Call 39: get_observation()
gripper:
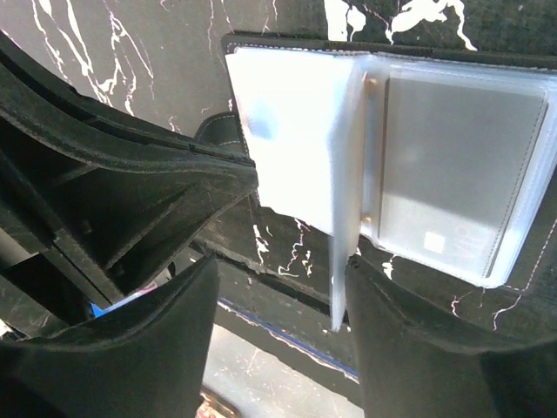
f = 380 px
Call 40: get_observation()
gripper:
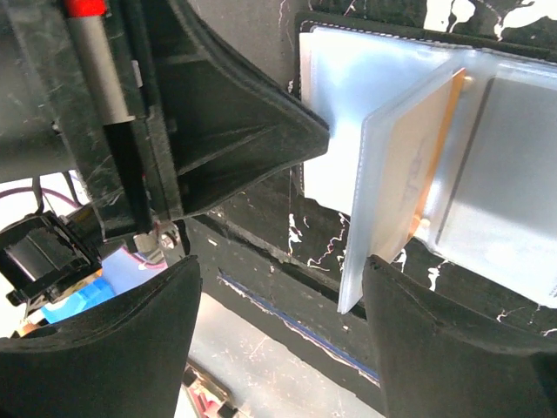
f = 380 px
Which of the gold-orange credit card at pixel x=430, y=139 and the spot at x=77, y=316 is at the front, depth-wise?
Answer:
spot at x=77, y=316
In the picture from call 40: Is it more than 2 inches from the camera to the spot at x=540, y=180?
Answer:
Yes
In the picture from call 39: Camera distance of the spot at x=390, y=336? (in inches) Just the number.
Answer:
3
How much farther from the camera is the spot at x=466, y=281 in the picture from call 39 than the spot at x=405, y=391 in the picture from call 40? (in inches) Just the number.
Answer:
3
